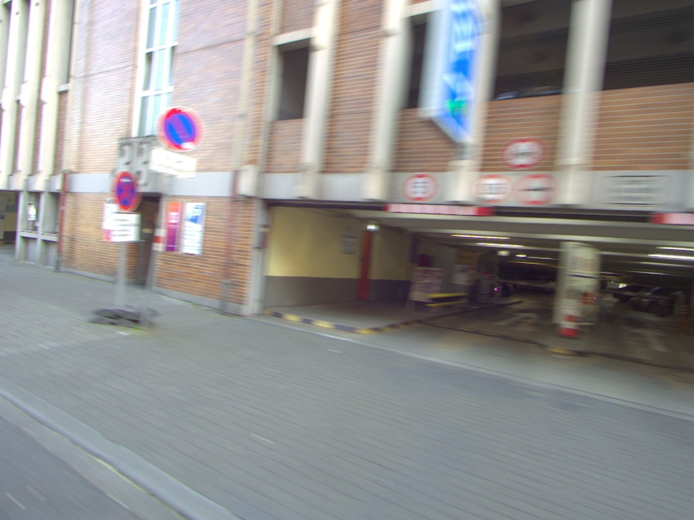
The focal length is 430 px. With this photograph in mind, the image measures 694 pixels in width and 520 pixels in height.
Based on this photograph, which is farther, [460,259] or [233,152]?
[460,259]

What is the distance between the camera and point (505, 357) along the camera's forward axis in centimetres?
663

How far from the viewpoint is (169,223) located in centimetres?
907

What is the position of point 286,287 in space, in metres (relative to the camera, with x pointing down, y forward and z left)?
(0.58, 9.24, 1.30)

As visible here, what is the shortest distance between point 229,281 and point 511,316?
9.34 metres

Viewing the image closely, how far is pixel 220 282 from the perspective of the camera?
826 centimetres

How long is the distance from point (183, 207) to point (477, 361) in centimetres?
642

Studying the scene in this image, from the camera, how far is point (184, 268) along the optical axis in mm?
8811

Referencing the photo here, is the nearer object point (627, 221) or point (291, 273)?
point (627, 221)

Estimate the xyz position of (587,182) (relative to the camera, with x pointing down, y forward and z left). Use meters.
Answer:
(-0.90, 5.26, -2.92)

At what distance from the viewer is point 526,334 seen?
9.66 meters

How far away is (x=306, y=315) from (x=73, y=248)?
278 inches

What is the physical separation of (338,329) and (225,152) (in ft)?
13.1

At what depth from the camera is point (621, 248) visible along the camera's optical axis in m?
10.9

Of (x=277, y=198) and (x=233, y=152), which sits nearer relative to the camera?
(x=277, y=198)

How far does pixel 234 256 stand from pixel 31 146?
931cm

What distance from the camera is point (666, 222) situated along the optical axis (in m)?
4.83

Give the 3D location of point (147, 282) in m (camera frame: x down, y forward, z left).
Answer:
(0.54, 10.50, 4.93)

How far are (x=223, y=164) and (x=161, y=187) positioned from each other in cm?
172

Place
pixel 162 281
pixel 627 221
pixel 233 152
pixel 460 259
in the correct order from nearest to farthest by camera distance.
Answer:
pixel 627 221, pixel 233 152, pixel 162 281, pixel 460 259

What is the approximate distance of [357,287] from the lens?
39.0 ft

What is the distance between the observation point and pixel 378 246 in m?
12.8

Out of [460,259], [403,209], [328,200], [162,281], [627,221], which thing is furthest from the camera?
[460,259]
